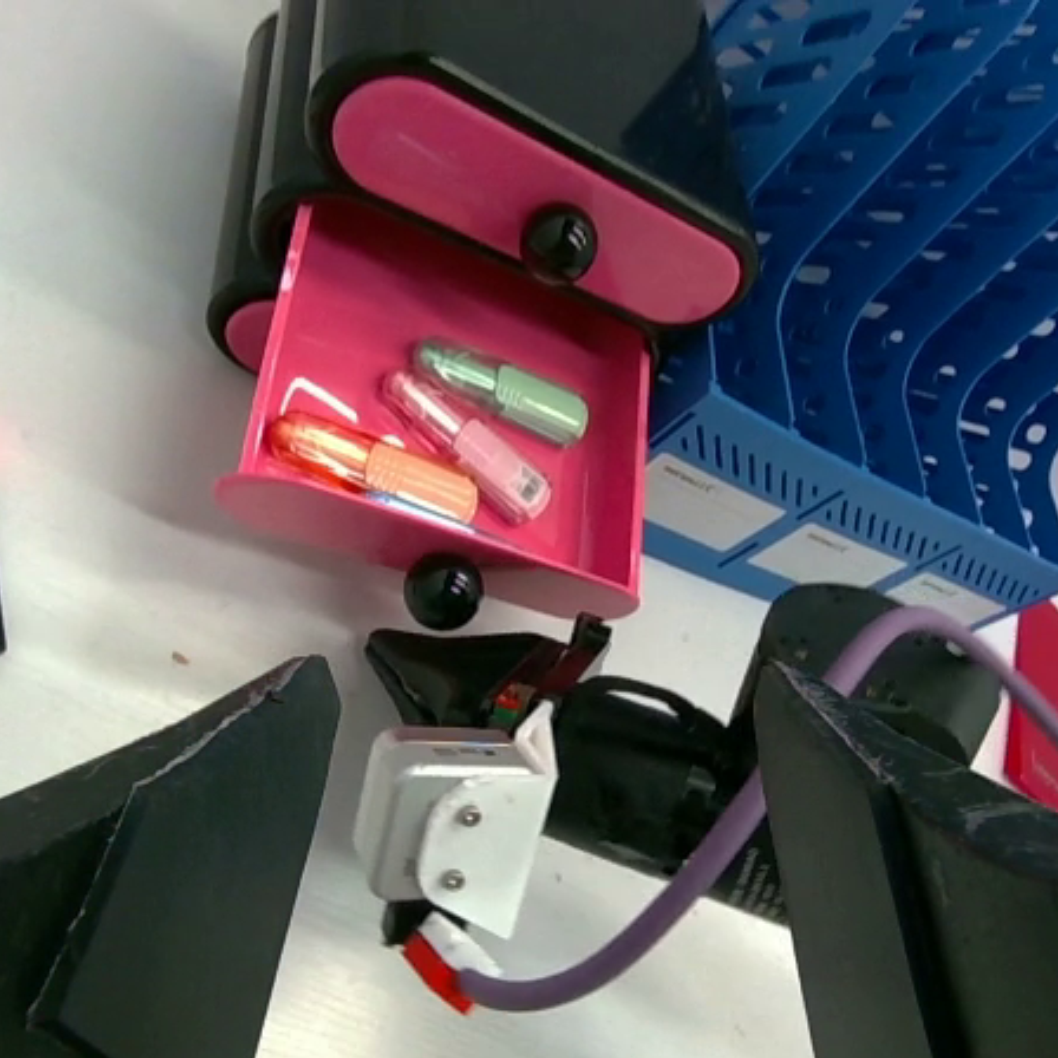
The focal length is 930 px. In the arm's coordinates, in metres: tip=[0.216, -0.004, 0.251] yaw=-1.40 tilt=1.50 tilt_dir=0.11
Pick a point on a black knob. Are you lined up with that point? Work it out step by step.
Black knob: at (558, 242)
Where the gripper would land if lowered straight down: (139, 944)
Gap right in the image ≈ 0.048 m
Gap up in the image ≈ 0.227 m
Image right, in the arm's axes = (cos(yaw), sin(yaw)) = (cos(-1.40), sin(-1.40)) = (0.170, -0.985)
Image up, in the arm's axes = (-sin(yaw), cos(yaw)) = (0.985, 0.170)
Move = gap right * image right + gap up * image up = 0.048 * (0.170, -0.985) + 0.227 * (0.985, 0.170) = (0.232, -0.009) m
New position = tip + move = (0.216, -0.004) + (0.232, -0.009) = (0.448, -0.013) m
Length of the move = sqrt(0.232^2 + (-0.009)^2) = 0.232 m
Lined up (within 0.02 m)? 0.232 >= 0.02, so no
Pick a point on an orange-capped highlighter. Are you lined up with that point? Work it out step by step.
Orange-capped highlighter: at (338, 454)
Where the gripper would land if lowered straight down: (139, 944)
Gap right in the image ≈ 0.010 m
Gap up in the image ≈ 0.167 m
Image right, in the arm's axes = (cos(yaw), sin(yaw)) = (cos(-1.40), sin(-1.40)) = (0.170, -0.985)
Image up, in the arm's axes = (-sin(yaw), cos(yaw)) = (0.985, 0.170)
Move = gap right * image right + gap up * image up = 0.010 * (0.170, -0.985) + 0.167 * (0.985, 0.170) = (0.166, 0.019) m
New position = tip + move = (0.216, -0.004) + (0.166, 0.019) = (0.382, 0.015) m
Length of the move = sqrt(0.166^2 + 0.019^2) = 0.167 m
Lined up (within 0.02 m)? 0.167 >= 0.02, so no
